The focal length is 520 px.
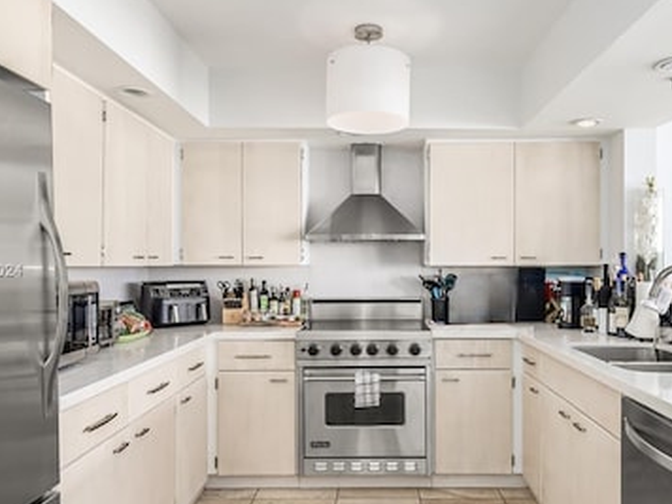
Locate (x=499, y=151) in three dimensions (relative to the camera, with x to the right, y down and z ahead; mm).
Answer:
(1118, -673, 3480)

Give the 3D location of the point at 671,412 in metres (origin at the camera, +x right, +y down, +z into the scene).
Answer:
(0.98, 0.47, 1.42)

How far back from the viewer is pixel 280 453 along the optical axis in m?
3.23

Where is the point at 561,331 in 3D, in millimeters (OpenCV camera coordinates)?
(1432, 503, 3163)

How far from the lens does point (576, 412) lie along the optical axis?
2.22 m

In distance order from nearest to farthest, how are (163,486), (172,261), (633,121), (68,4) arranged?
(68,4) < (163,486) < (633,121) < (172,261)

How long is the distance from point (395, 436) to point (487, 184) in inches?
69.3

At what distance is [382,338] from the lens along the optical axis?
10.5 ft

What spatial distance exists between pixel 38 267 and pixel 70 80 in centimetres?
137

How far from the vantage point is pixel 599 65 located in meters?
2.19

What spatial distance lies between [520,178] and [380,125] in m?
1.37

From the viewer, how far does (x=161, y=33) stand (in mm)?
2724

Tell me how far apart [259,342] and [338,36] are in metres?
1.84

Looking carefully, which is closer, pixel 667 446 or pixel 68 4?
pixel 667 446

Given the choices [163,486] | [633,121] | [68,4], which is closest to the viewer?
[68,4]

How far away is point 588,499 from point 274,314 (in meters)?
2.29

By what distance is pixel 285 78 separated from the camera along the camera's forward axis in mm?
3375

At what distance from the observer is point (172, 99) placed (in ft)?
9.39

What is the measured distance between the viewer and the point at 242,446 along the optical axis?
3.26 m

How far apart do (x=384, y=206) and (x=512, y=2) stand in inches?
59.8

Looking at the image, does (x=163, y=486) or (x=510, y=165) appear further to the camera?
(x=510, y=165)

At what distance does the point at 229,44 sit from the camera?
3.05m
